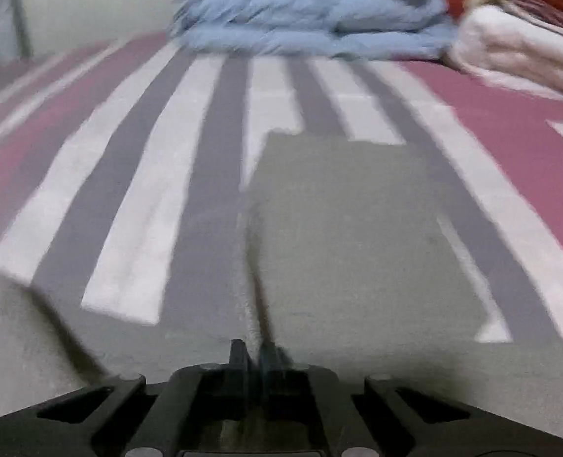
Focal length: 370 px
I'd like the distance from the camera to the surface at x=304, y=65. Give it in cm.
Roughly 52.3 cm
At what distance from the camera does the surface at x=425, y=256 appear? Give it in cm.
Roughly 20.0 cm
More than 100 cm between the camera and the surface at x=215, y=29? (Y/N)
N
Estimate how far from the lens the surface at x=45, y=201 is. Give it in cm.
Roughly 25.5 cm
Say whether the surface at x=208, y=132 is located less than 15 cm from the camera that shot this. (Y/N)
N
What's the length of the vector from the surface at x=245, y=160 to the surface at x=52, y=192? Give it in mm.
Roughly 165 mm
